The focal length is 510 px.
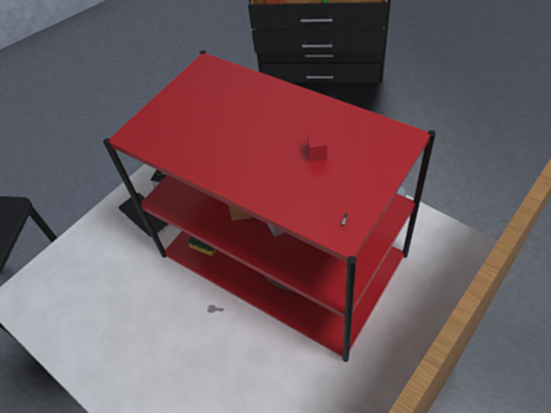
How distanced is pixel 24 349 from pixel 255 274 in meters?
1.277

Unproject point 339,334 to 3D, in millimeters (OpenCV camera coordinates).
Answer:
(133, 266, 1059)

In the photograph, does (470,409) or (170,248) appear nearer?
(170,248)

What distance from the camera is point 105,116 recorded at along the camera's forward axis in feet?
8.923

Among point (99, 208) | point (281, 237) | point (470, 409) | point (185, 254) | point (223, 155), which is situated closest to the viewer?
point (223, 155)

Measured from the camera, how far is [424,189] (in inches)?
88.33

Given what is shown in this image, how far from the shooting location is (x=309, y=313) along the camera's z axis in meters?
1.093

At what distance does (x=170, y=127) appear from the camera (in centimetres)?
92.0

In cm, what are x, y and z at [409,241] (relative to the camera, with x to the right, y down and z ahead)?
(29.2, 7.6, 111.3)

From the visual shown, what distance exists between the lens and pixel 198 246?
1.192 m

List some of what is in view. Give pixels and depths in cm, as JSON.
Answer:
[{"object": "block", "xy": [317, 146], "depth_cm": 81.4}]

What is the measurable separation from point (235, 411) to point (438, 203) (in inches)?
58.50

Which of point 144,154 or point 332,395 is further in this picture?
point 332,395

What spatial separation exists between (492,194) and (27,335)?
185.8cm

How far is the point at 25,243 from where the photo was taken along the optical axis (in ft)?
7.424

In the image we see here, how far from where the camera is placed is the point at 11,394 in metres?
1.857

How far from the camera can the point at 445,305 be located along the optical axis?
1091mm

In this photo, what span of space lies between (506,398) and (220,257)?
115.3 cm
